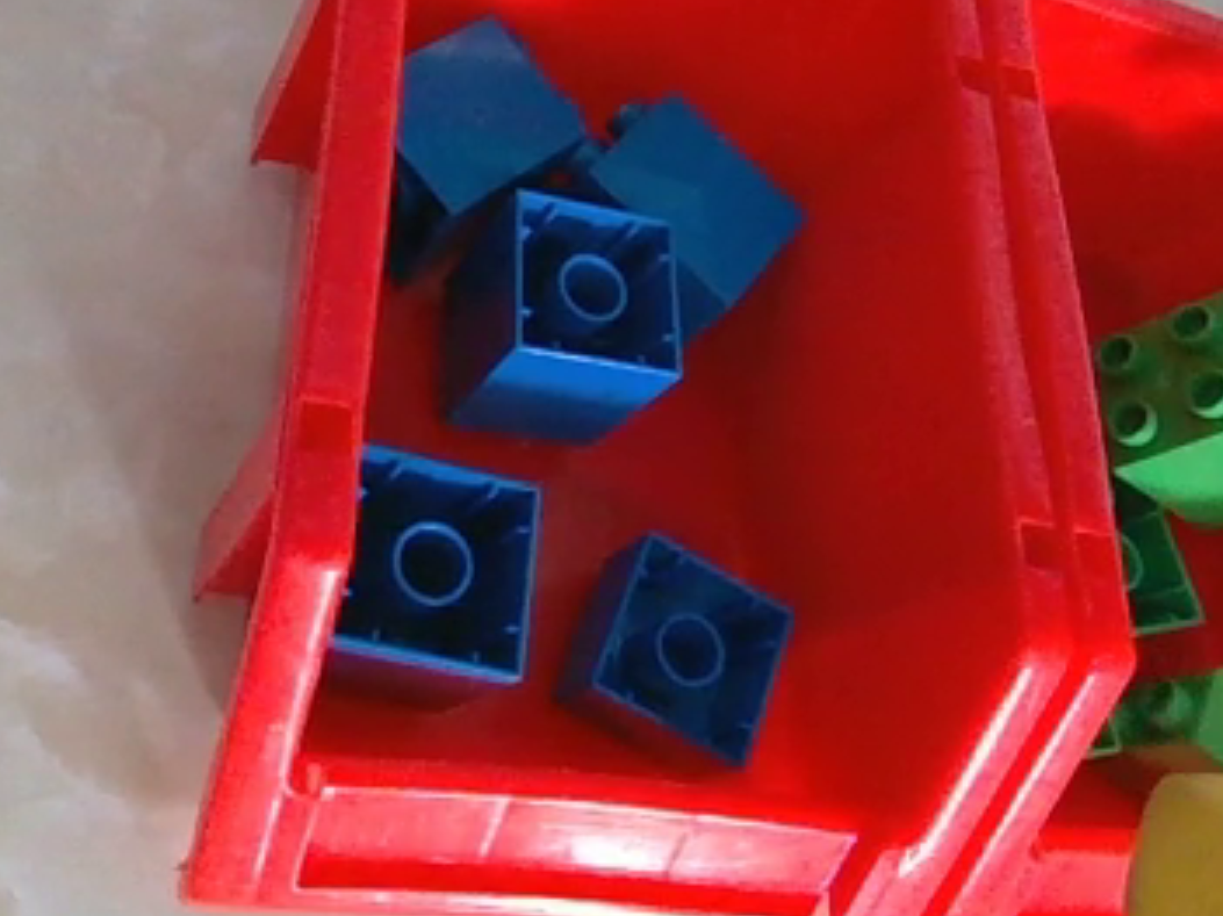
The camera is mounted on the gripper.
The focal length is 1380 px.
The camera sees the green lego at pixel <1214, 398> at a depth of 270 mm.
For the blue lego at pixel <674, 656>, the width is 36 mm.
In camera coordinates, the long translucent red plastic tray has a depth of 242 mm.
